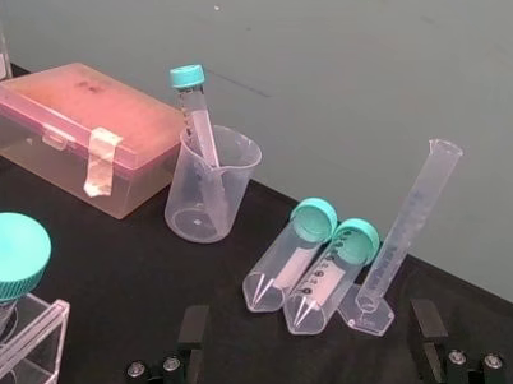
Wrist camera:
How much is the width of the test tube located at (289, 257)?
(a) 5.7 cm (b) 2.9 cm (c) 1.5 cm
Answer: (b)
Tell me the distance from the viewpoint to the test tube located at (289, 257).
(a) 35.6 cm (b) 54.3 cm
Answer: (a)
